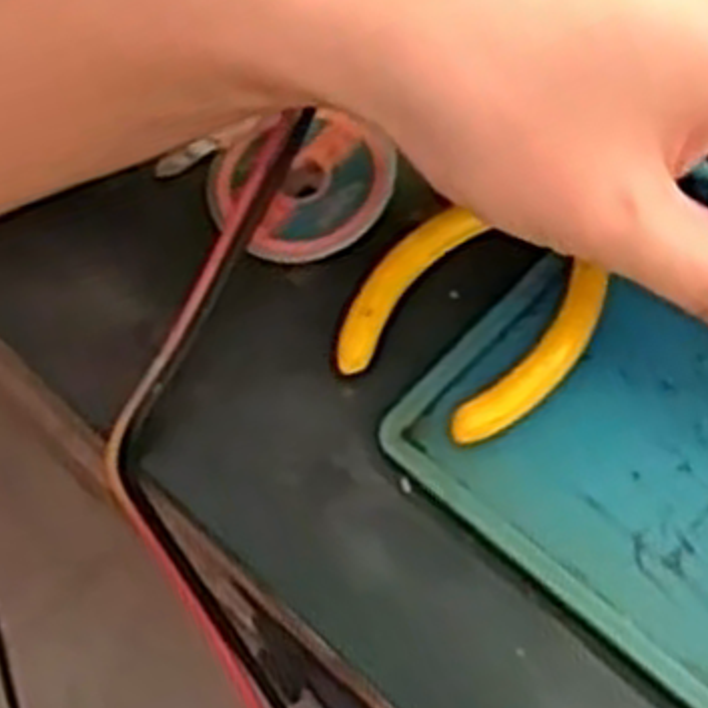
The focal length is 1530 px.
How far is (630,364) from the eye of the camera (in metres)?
0.35

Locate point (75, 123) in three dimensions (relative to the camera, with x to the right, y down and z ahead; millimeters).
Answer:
(-61, -50, 337)

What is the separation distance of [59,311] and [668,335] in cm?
14.7

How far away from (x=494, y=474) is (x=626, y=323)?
48 millimetres

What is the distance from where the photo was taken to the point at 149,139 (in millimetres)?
349

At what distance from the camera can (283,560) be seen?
34.7cm

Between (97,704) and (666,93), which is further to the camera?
(97,704)

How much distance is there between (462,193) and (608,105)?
35 millimetres

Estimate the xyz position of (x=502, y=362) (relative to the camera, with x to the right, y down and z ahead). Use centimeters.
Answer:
(3.5, 0.2, 35.4)

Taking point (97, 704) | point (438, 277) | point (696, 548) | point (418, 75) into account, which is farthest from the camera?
point (97, 704)

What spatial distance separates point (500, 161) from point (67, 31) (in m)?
0.09

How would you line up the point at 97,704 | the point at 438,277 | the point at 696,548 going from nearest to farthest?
the point at 696,548 < the point at 438,277 < the point at 97,704

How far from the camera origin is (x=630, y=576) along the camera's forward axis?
1.080ft

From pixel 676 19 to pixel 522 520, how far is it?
0.376ft

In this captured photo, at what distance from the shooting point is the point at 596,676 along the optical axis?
0.32 m

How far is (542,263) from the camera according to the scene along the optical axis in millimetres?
366

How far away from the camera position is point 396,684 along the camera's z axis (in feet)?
1.08

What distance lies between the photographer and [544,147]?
0.30m

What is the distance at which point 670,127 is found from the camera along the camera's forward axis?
0.30 metres

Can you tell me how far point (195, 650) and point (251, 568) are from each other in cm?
76.5

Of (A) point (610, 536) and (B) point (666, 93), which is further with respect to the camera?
(A) point (610, 536)

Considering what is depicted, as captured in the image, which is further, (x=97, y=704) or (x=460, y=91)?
(x=97, y=704)

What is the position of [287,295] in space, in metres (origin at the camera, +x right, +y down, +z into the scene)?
(-0.016, -0.014, 0.370)
